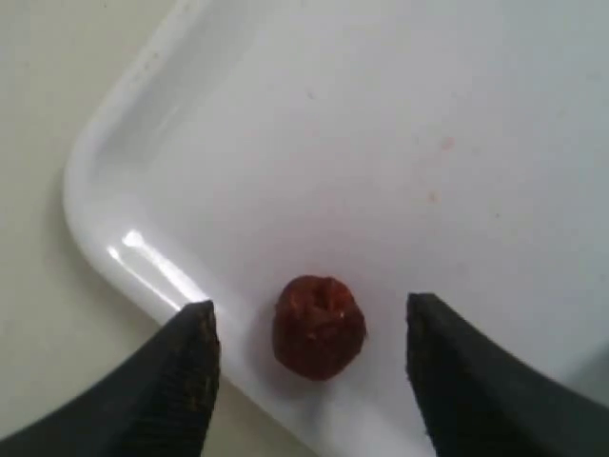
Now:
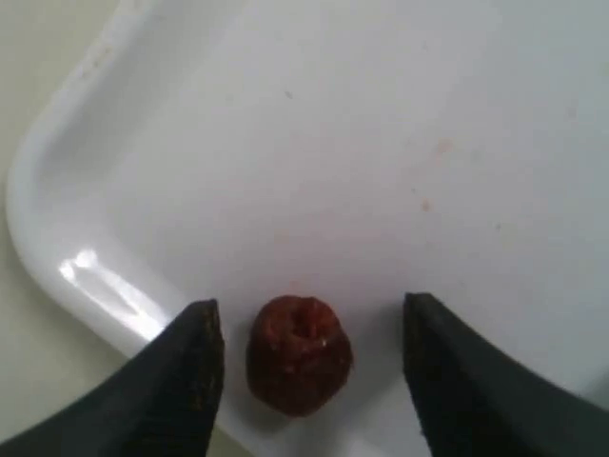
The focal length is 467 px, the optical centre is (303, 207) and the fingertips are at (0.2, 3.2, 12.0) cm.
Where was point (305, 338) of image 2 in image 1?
[325, 310]
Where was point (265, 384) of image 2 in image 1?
[290, 349]
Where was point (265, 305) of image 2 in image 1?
[289, 282]
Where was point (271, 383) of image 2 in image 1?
[295, 348]
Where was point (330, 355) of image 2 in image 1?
[347, 326]
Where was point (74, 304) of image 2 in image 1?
[120, 280]
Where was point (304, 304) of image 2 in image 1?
[323, 282]
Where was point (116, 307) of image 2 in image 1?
[157, 283]
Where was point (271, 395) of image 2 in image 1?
[294, 360]
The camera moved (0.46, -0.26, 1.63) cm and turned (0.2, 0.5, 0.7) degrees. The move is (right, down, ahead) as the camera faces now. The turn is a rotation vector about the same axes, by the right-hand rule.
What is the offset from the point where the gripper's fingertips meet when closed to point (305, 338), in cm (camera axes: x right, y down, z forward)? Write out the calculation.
Same point in image 1: (325, 310)
Lens distortion: small
With the camera's turn undone = (325, 310) rotated by (-0.2, -0.5, -0.7) degrees = (322, 311)
Shift in y = 311 − 338 = -27 px
Pixels from centre = 311 − 207 = 104 px
Depth = (focal length × move down − pixels from centre × move ahead) / shift = (467 × (-0.26) − 104 × 1.63) / (-27) = (-121.42 − 169.52) / (-27) = -290.94 / (-27) = 10.8 cm
Right of the camera = (x − centre x) × depth / focal length = (305 − 303) × 10.8 / 467 = 0.0 cm
Down from the camera = (y − centre y) × depth / focal length = (338 − 207) × 10.8 / 467 = 3.0 cm
Offset = (right, down, depth) − fingertips = (0.0, 3.0, 10.8) − (0.2, 3.2, 12.0) = (-0.2, -0.2, -1.2) cm
Between the fingers? yes
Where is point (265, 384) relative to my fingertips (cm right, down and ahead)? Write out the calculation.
Same point in image 1: (290, 349)
Lens distortion: small
With the camera's turn undone = (290, 349) rotated by (-0.2, -0.5, -0.7) degrees = (288, 351)
Shift in y = 351 − 384 = -33 px
Pixels from centre = 351 − 207 = 144 px
Depth = (focal length × move down − pixels from centre × move ahead) / shift = (467 × (-0.26) − 144 × 1.63) / (-33) = (-121.42 − 234.72) / (-33) = -356.14 / (-33) = 10.8 cm
Right of the camera = (x − centre x) × depth / focal length = (265 − 303) × 10.8 / 467 = -0.9 cm
Down from the camera = (y − centre y) × depth / focal length = (384 − 207) × 10.8 / 467 = 4.1 cm
Offset = (right, down, depth) − fingertips = (-0.9, 4.1, 10.8) − (0.2, 3.2, 12.0) = (-1.1, 0.9, -1.2) cm
Between the fingers? yes
